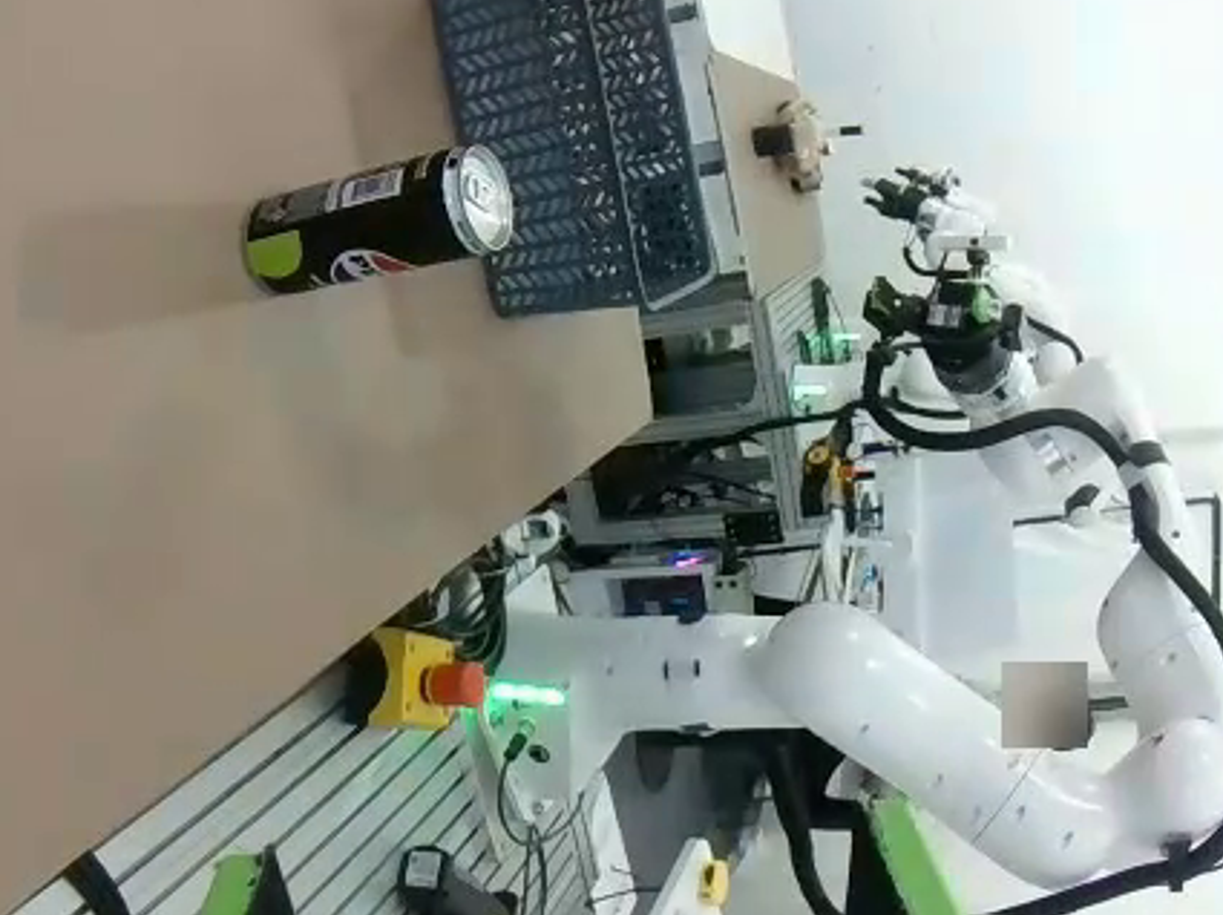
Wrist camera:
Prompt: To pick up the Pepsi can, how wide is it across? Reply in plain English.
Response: Approximately 5.6 centimeters.

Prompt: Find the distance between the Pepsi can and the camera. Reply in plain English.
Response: About 49.8 centimeters.

